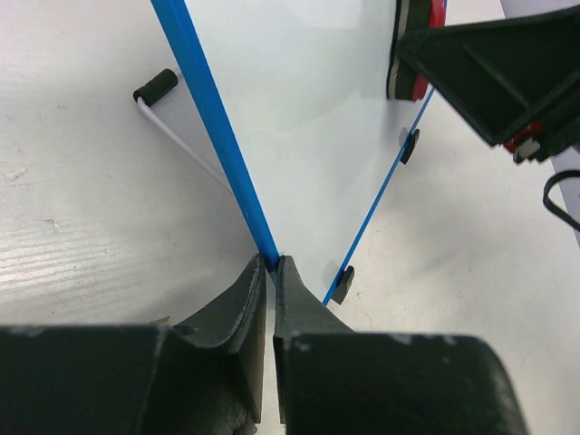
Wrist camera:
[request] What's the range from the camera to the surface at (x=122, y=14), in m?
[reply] Depth: 0.200 m.
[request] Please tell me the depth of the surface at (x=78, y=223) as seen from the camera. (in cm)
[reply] The camera is 16.5 cm from the surface at (x=78, y=223).
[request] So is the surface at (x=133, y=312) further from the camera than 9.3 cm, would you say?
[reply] yes
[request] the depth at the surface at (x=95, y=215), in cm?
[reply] Maybe 17.0 cm.
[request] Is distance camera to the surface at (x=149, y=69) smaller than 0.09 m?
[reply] no
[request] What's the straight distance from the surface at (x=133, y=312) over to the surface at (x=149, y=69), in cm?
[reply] Estimated: 13.5 cm.
